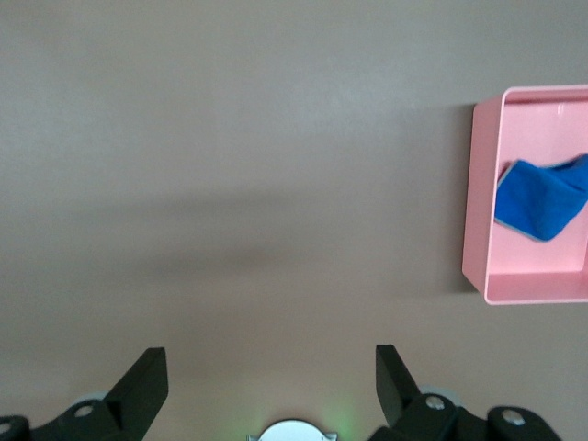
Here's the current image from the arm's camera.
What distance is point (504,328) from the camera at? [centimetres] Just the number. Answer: 67.5
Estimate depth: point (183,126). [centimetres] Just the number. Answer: 59.6
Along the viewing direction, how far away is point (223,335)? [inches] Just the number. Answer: 27.0
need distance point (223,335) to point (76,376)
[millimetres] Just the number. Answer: 319
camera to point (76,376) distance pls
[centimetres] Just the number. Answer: 71.2
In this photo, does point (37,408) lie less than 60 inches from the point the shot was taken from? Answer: yes
